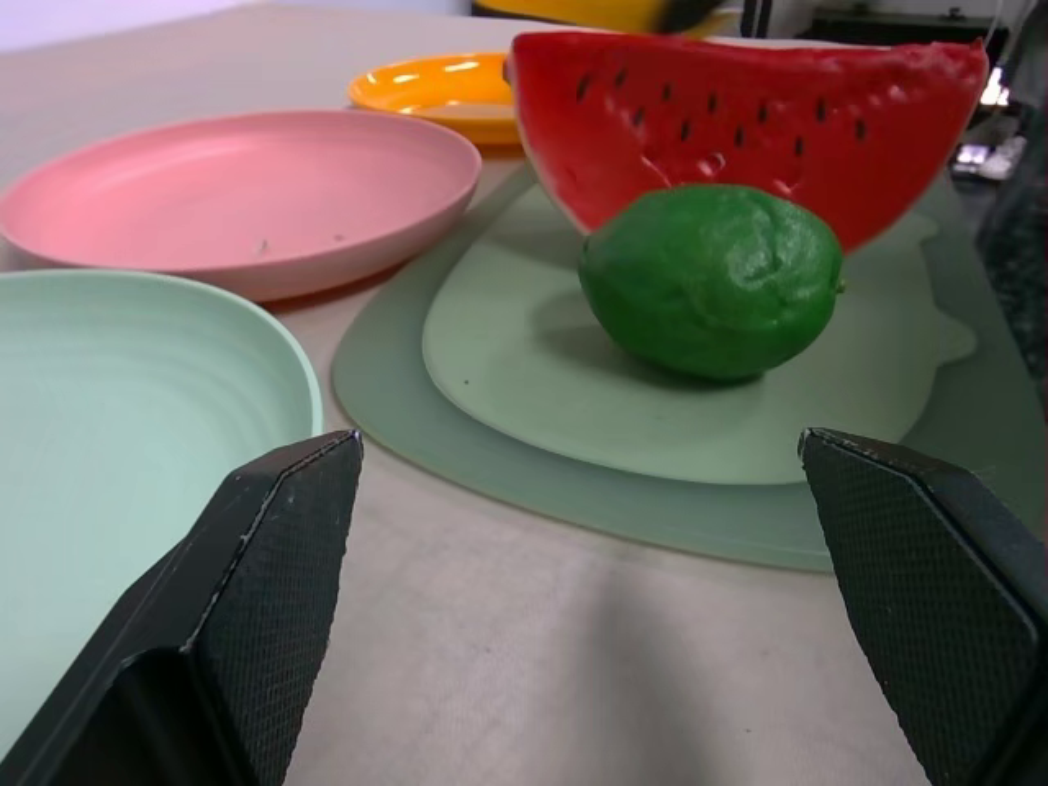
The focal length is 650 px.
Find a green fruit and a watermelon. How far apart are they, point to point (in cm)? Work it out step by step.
Green fruit: at (711, 277), depth ≈ 15.9 cm
Watermelon: at (754, 123), depth ≈ 21.3 cm
Difference in the image plane ≈ 6.9 cm
Depth difference = 21.3 - 15.9 = 5.4 cm
Total distance = √(difference in the image plane² + depth difference²) = √(6.9² + 5.4²) = 8.8 cm
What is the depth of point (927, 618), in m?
0.070
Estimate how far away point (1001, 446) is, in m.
0.166
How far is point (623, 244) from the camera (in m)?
0.173
